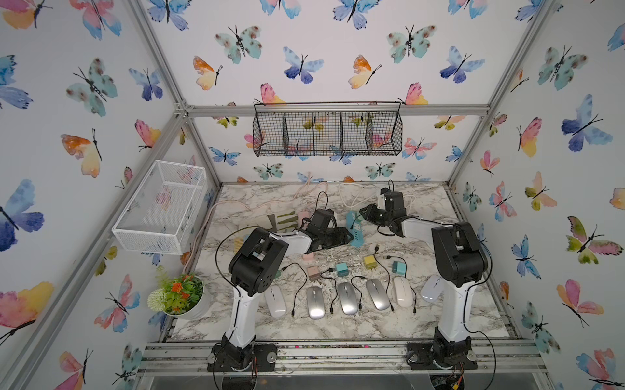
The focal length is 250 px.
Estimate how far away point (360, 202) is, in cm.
114.3
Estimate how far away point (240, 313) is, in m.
0.591
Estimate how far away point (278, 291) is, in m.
0.874
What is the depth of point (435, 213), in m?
1.116
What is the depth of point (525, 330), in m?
0.818
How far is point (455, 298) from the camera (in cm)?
58.9
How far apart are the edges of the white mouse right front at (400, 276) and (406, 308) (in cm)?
10.9
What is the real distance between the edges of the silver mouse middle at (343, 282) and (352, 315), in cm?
11.4
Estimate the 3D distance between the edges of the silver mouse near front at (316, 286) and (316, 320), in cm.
11.2
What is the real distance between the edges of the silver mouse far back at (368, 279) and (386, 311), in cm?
11.9
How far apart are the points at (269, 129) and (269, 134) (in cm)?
2.2
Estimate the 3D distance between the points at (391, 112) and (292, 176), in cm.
56.4
